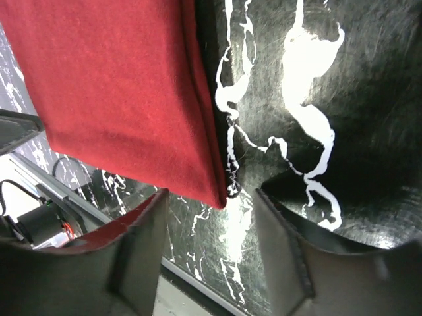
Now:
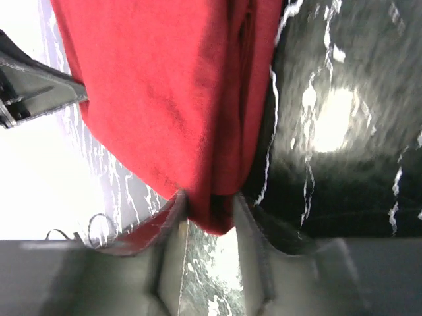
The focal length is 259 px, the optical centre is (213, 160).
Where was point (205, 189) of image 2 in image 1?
moved
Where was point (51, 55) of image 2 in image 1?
out of view
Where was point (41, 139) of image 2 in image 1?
out of view
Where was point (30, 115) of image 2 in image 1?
out of view
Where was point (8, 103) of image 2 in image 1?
out of view
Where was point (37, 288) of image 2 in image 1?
on the gripper
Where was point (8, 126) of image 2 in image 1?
out of view
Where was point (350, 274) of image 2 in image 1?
on the gripper
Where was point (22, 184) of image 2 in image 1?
out of view
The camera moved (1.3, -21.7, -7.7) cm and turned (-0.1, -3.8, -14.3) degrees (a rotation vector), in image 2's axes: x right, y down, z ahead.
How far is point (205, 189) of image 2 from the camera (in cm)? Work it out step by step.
In image 1: it moved, so can't triangulate
Depth: about 14.0 cm
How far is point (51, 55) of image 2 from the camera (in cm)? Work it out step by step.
In image 1: out of view, so can't triangulate
Depth: about 43.4 cm
